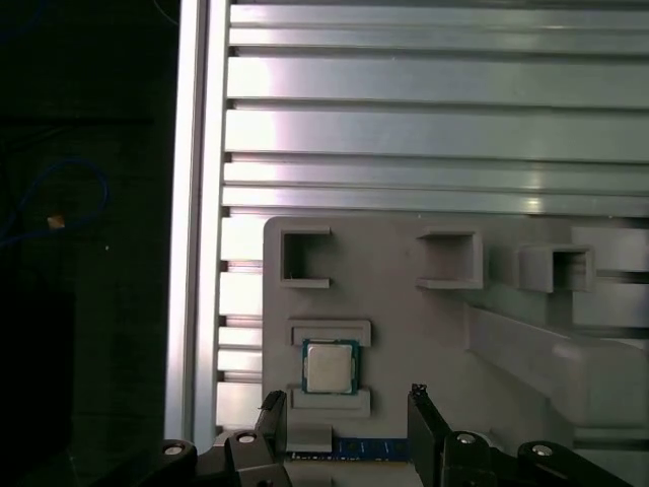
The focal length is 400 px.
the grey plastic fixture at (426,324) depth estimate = 11.1 in
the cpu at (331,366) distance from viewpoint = 10.6 in
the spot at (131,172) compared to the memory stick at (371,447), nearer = the memory stick at (371,447)
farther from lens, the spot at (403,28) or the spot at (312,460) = the spot at (403,28)
